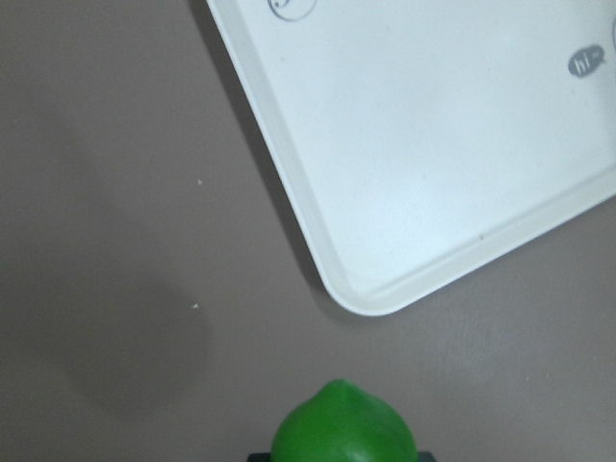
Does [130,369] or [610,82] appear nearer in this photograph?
[130,369]

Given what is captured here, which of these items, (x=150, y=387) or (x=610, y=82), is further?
(x=610, y=82)

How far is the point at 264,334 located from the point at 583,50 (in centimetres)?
25.2

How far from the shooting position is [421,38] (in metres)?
0.238

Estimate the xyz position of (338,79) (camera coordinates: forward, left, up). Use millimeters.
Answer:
(230, -15, 79)

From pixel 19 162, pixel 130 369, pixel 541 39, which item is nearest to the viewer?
pixel 19 162

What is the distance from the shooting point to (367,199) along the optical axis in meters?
0.245

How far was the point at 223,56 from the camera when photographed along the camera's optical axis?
0.213 metres

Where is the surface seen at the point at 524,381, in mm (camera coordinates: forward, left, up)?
(298, -144, -99)

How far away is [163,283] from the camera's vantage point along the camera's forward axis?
8.81 inches

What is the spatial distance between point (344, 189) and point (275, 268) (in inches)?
2.20

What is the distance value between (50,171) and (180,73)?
74mm

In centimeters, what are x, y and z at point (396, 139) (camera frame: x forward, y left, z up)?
(24.4, -4.8, 5.1)

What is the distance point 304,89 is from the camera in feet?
0.740

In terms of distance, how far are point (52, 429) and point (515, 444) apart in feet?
0.936

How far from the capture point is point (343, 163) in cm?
23.8

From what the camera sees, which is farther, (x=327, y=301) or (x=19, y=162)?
(x=327, y=301)

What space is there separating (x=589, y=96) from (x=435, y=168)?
113 mm

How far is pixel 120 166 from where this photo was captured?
0.210 metres

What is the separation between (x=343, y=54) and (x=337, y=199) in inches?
2.92

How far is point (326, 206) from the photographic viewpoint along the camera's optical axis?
0.784 ft

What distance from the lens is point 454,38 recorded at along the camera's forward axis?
243mm

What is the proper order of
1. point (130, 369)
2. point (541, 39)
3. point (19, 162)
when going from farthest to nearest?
point (541, 39)
point (130, 369)
point (19, 162)
